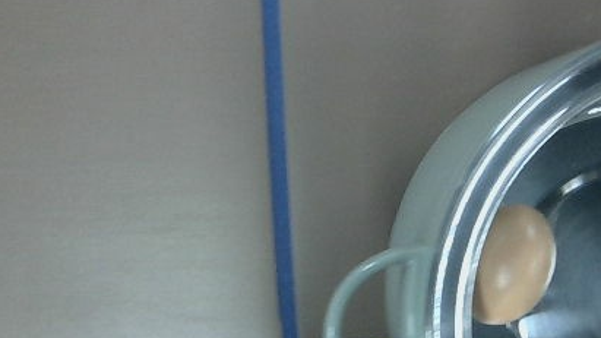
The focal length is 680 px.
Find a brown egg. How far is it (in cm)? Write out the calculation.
Location: (516, 261)
Opposite edges: (500, 324), (532, 208)
Apparent span = √((532 - 500)² + (324 - 208)²) = 120 px
Actual span ≈ 5.4 cm
Depth = focal length × actual span / apparent span = 680 × 5.4 / 120 = 30.6 cm
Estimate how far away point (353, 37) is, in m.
0.372
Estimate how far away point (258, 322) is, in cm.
37.7
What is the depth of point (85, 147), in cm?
37.0
